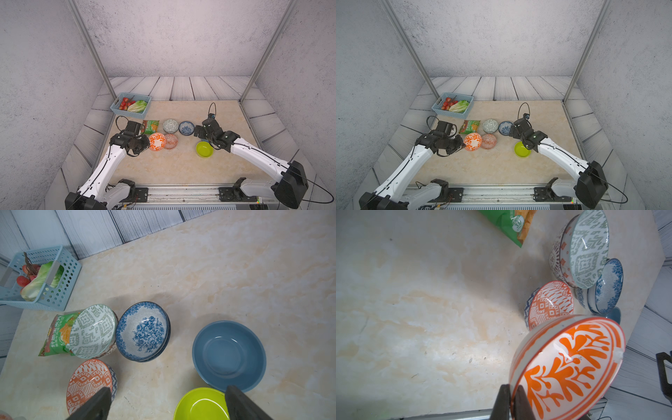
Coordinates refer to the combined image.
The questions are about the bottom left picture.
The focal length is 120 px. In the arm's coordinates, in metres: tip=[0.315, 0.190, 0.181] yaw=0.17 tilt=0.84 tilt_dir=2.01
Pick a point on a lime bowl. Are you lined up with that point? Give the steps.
Lime bowl: at (199, 406)
Spot straight below the gripper: (190, 372)
Gap right in the image ≈ 0.015 m
Gap up in the image ≈ -0.053 m
Image right, in the arm's axes = (cos(yaw), sin(yaw)) = (cos(0.17), sin(0.17)) = (0.986, 0.169)
Image up, in the arm's axes = (-sin(yaw), cos(yaw)) = (-0.169, 0.986)
Move = gap right × image right + gap up × image up = 0.015 × (0.986, 0.169) + (-0.053) × (-0.169, 0.986) = (0.024, -0.050) m
Goal = tip + move = (0.315, 0.190) + (0.024, -0.050) = (0.339, 0.140) m
Length of the move = √(0.024² + (-0.050)²) = 0.055 m
Lined up (within 0.02 m)? 0.055 ≥ 0.02, so no
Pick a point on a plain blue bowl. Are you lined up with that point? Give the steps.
Plain blue bowl: at (228, 355)
Spot straight below the gripper: (190, 372)
Gap right in the image ≈ 0.077 m
Gap up in the image ≈ 0.031 m
Image right, in the arm's axes = (cos(yaw), sin(yaw)) = (cos(0.17), sin(0.17)) = (0.986, 0.169)
Image up, in the arm's axes = (-sin(yaw), cos(yaw)) = (-0.169, 0.986)
Move = gap right × image right + gap up × image up = 0.077 × (0.986, 0.169) + 0.031 × (-0.169, 0.986) = (0.071, 0.044) m
Goal = tip + move = (0.315, 0.190) + (0.071, 0.044) = (0.386, 0.234) m
Length of the move = √(0.071² + 0.044²) = 0.084 m
Lined up (within 0.02 m)? 0.084 ≥ 0.02, so no
